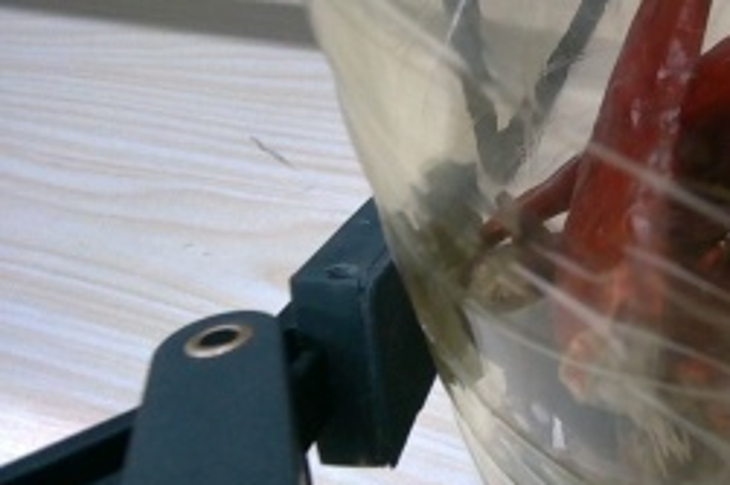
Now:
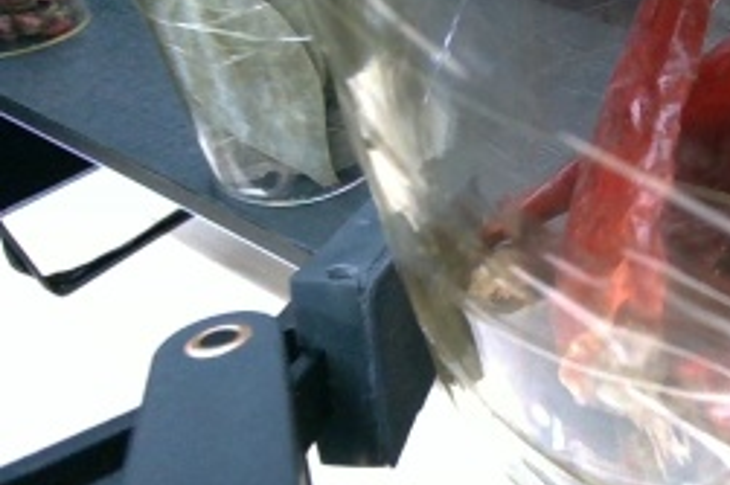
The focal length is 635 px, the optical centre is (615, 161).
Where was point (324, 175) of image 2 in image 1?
out of view
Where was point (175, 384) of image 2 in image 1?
on the gripper
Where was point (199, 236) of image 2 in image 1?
out of view
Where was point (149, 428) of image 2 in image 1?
on the gripper
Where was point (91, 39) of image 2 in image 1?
out of view
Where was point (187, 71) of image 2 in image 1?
out of view
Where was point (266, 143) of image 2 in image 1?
out of view
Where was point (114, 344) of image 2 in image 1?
out of view
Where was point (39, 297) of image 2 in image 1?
out of view
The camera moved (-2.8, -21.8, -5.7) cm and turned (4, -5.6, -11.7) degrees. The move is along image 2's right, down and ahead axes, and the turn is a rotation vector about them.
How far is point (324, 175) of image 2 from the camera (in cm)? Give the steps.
Match in image 1: out of view, so can't triangulate
Depth by eye ≈ 22.2 cm
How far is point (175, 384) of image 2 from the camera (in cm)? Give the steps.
Match in image 1: it moves with the camera, so can't triangulate
Depth by eye ≈ 5.7 cm
